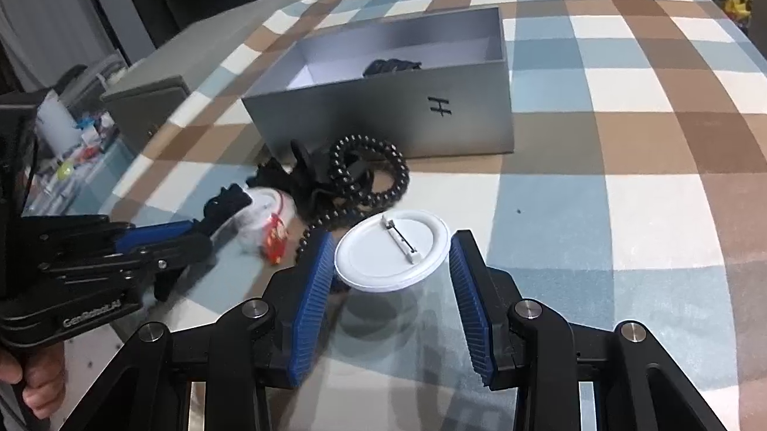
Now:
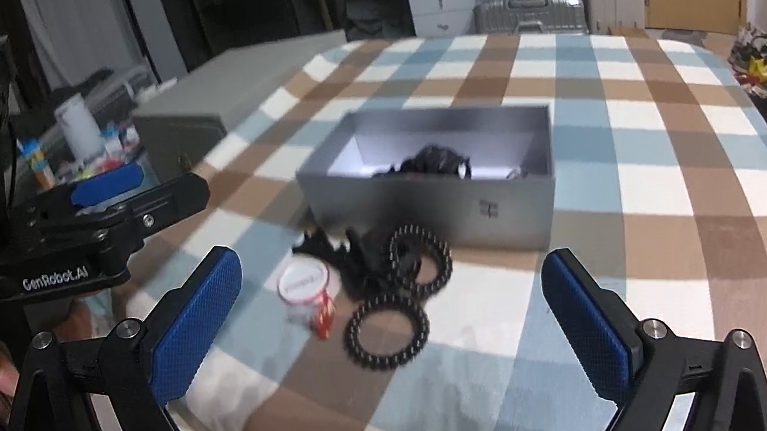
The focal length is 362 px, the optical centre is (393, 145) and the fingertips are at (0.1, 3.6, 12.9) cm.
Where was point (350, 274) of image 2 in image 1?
[300, 194]
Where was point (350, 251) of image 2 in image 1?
[297, 166]
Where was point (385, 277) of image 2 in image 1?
[334, 188]
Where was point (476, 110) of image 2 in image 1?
[426, 18]
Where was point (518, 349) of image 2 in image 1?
[488, 252]
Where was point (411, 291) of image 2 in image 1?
[363, 202]
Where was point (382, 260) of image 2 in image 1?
[329, 170]
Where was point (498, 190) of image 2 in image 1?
[445, 80]
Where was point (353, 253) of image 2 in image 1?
[299, 168]
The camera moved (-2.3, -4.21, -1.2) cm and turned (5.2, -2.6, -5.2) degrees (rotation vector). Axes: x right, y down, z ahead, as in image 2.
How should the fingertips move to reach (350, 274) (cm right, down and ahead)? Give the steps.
Match in image 1: (300, 194)
Lens distortion: too large to triangulate
Estimated depth ~ 23.1 cm
Right of the camera ~ -2.9 cm
Down from the camera ~ 8.7 cm
From the fingertips = (right, down, depth) - fingertips = (-2.9, 8.7, 23.1) - (0.1, 3.6, 12.9) = (-3.0, 5.1, 10.2) cm
Would closing now pinch that exact spot? no
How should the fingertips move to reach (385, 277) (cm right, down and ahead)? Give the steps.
Match in image 1: (334, 188)
Lens distortion: too large to triangulate
Estimated depth ~ 21.8 cm
Right of the camera ~ -0.5 cm
Down from the camera ~ 8.4 cm
From the fingertips = (right, down, depth) - fingertips = (-0.5, 8.4, 21.8) - (0.1, 3.6, 12.9) = (-0.6, 4.8, 8.9) cm
Would closing now pinch that exact spot? no
